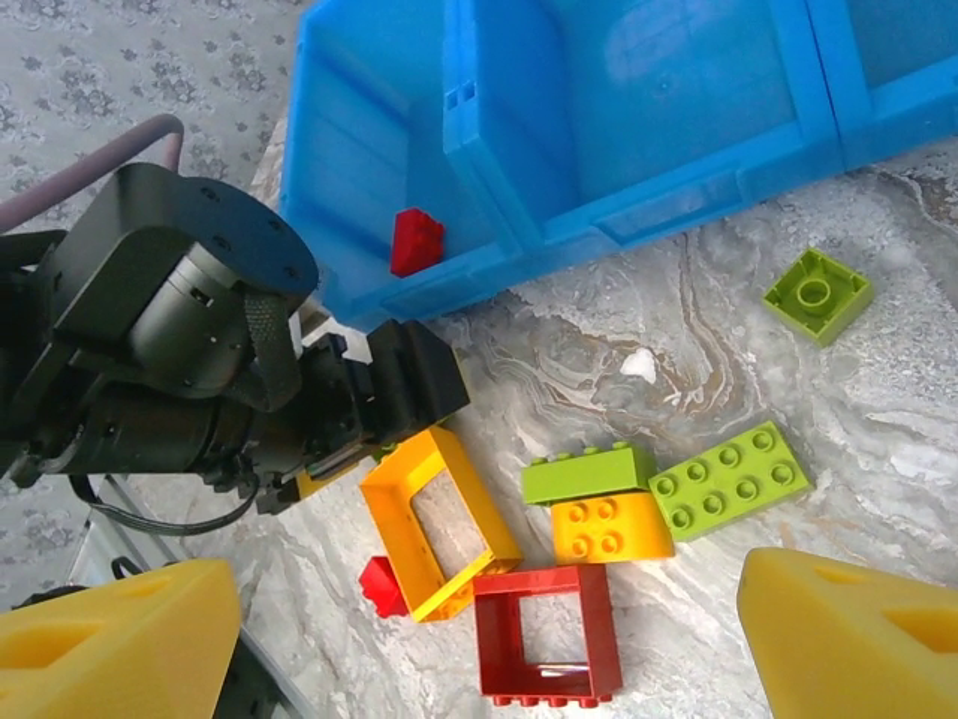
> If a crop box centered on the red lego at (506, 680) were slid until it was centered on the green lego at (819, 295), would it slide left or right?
right
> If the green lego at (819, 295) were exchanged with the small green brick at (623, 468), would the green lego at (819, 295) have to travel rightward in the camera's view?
no
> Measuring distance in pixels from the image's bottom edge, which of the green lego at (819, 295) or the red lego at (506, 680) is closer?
the red lego
